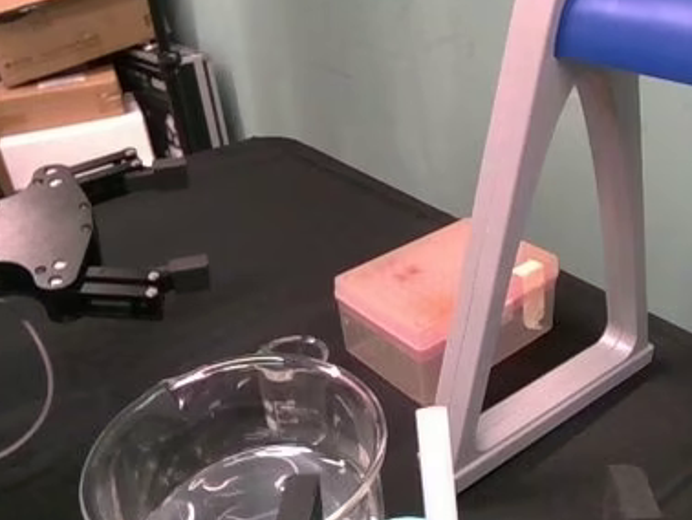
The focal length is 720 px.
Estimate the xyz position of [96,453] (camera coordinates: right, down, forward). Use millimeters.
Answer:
(-78, 61, 238)

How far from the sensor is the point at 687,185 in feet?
2.329

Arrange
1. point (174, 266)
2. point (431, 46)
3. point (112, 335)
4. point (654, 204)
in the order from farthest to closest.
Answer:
point (431, 46), point (654, 204), point (112, 335), point (174, 266)

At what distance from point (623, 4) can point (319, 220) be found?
410 mm

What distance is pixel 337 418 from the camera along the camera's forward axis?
26.7 cm

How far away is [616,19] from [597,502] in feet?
0.736

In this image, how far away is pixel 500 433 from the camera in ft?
1.189

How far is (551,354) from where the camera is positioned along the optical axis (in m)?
0.441

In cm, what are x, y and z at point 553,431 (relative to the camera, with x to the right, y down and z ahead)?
(11.3, 9.3, 38.3)

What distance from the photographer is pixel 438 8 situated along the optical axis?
94.6cm

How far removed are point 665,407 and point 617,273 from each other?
0.080 meters

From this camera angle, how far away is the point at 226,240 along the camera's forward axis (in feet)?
2.035

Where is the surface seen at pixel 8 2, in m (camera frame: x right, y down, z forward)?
(-0.692, -0.532, 1.543)

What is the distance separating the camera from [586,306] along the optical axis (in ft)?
1.567

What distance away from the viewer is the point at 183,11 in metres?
1.748

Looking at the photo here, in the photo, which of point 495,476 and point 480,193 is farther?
point 495,476

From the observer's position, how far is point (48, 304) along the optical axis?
13.92 inches

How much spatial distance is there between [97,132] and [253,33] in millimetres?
422

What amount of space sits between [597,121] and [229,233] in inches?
14.91

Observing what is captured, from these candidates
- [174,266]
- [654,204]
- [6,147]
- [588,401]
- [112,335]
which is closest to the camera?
[174,266]

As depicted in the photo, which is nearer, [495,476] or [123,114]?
[495,476]

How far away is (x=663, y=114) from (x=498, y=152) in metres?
0.496

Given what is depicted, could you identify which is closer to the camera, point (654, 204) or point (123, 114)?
point (654, 204)
